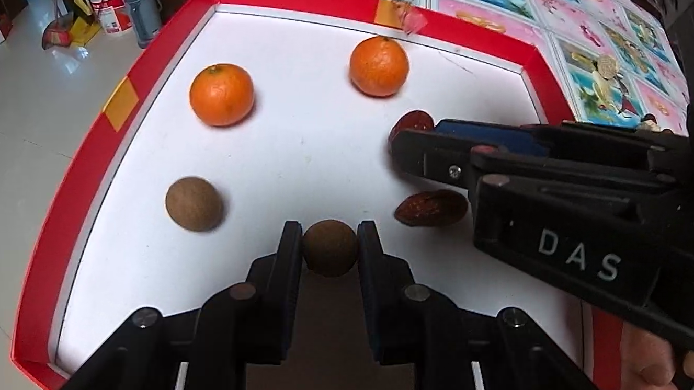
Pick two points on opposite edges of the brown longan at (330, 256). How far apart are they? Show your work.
Actual span ≈ 2.1 cm
Opposite edges: (330, 219), (330, 277)
Span in pixels = 277 − 219 = 58 px
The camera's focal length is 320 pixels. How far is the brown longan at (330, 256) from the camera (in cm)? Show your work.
Distance = focal length × actual span / span in pixels = 320 × 2.1 / 58 = 11.6 cm
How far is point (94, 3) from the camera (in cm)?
124.9
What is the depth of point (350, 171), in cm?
15.1
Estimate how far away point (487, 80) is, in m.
0.211
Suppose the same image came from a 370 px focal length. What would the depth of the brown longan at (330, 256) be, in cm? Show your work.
Distance = focal length × actual span / span in pixels = 370 × 2.1 / 58 = 13.4 cm
